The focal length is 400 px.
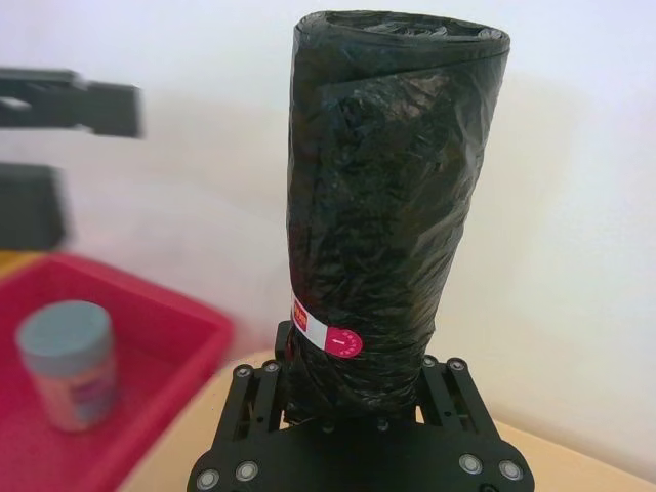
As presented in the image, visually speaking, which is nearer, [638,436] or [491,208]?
[491,208]

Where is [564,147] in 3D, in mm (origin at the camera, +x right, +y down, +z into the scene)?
(108, -46, 185)

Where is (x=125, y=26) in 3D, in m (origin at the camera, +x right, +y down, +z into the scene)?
(-0.123, -0.133, 0.240)

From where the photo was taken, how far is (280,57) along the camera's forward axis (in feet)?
0.700

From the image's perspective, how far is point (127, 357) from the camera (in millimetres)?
332

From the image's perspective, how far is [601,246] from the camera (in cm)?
20.0

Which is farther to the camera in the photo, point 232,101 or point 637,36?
point 232,101

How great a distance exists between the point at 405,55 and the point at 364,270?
0.042 m

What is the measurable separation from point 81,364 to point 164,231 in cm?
10.6

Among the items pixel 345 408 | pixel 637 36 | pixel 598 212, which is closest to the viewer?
pixel 345 408

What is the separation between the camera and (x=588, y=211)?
195mm

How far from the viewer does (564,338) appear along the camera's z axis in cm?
23.0

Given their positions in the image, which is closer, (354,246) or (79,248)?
(354,246)

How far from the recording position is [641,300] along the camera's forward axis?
0.683ft

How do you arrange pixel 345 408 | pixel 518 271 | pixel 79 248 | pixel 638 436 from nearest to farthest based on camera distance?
pixel 345 408 < pixel 518 271 < pixel 638 436 < pixel 79 248

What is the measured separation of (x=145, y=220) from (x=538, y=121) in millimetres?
269

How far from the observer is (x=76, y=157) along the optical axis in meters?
0.300

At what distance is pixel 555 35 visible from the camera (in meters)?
0.167

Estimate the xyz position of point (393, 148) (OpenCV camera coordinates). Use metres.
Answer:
(0.011, -0.018, 0.073)

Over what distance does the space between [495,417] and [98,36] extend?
361 millimetres

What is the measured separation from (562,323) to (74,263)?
35.8cm

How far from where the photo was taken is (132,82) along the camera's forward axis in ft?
0.837

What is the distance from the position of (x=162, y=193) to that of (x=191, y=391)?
139 mm
